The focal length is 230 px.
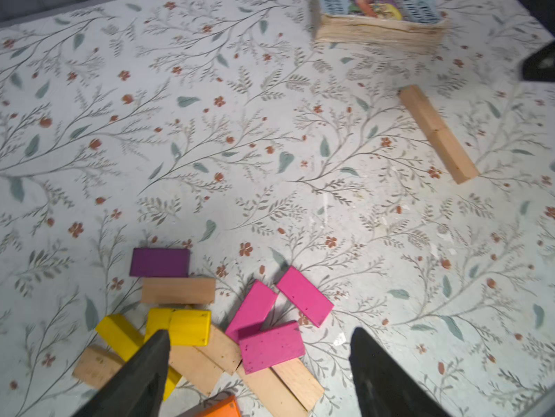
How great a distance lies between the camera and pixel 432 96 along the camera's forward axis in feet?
1.246

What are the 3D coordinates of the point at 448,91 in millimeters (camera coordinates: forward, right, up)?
(387, 263, 171)

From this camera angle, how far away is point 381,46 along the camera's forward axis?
15.65 inches

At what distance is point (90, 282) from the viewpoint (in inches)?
9.35

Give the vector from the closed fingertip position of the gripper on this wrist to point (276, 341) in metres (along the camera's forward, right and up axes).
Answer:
(0.129, 0.007, -0.069)

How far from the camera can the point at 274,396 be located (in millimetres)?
223

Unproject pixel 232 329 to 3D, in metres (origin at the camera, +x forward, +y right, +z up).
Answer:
(0.234, -0.046, -0.115)

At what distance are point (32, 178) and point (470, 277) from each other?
21.36 inches

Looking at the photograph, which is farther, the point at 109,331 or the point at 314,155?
the point at 314,155

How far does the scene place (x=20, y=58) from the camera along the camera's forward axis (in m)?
0.301

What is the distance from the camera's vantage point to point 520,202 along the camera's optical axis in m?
0.344

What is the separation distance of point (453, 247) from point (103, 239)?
421 millimetres

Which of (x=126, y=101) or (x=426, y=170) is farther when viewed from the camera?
(x=426, y=170)

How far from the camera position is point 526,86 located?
1.351 feet

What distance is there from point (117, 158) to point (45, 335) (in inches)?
7.59

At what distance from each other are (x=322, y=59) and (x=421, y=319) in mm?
361

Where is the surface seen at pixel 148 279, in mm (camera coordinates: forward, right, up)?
(235, -136, -70)

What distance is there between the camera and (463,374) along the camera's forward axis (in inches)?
10.62

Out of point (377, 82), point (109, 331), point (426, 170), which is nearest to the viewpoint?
point (109, 331)

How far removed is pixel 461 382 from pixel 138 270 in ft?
1.184

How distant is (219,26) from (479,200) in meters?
0.447

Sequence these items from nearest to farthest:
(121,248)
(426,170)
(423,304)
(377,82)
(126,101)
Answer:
(121,248)
(423,304)
(126,101)
(426,170)
(377,82)

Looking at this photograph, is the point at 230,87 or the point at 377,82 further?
the point at 377,82

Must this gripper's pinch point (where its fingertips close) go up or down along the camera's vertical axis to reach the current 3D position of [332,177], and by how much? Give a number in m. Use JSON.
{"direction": "up", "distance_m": 0.088}

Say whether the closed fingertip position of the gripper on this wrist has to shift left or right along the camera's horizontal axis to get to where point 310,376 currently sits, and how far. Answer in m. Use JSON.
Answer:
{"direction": "right", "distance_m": 0.039}

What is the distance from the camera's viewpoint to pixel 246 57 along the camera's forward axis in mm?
355

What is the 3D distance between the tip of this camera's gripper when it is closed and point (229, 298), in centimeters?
17.2
